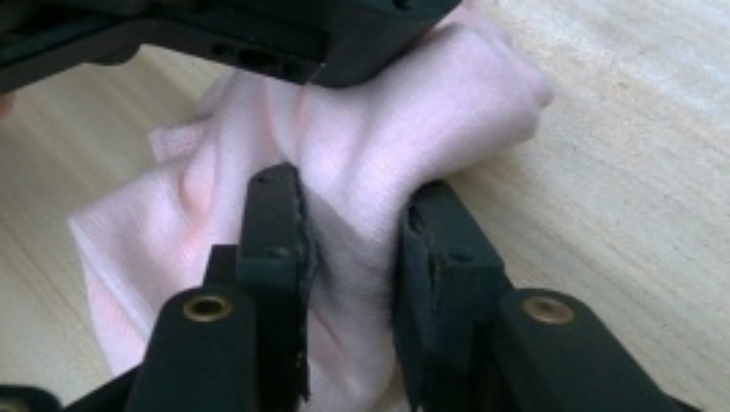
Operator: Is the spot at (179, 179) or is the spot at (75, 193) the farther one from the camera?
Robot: The spot at (75, 193).
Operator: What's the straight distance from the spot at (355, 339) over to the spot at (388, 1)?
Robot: Estimated: 4.9cm.
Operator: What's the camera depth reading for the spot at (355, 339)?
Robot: Its depth is about 9.1cm.
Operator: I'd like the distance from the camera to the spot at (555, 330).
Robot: Maybe 6.2cm.
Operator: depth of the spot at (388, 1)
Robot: That's 8.3cm.
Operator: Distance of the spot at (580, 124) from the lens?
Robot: The depth is 11.5cm.
